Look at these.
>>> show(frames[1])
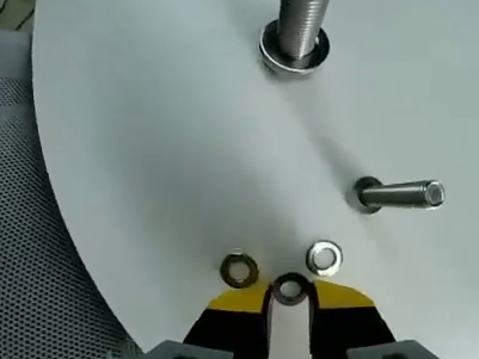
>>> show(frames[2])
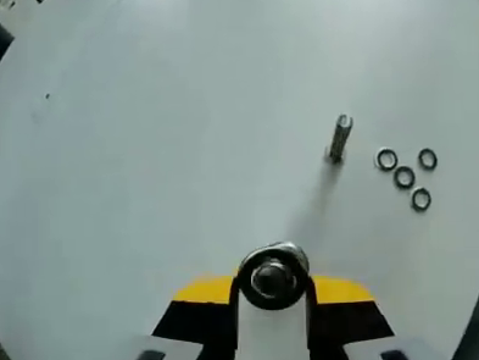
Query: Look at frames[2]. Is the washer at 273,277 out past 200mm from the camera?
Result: No
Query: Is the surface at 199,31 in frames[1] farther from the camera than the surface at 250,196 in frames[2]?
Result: No
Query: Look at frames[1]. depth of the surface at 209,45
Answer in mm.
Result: 136mm
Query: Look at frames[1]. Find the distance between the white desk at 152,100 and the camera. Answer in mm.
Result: 137mm
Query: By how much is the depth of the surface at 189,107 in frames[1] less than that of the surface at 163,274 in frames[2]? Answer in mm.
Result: 71mm
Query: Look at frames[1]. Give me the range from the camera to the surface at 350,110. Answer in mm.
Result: 126mm
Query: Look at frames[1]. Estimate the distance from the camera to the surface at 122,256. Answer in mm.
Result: 132mm
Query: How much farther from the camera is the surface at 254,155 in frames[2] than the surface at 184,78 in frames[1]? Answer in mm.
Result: 74mm
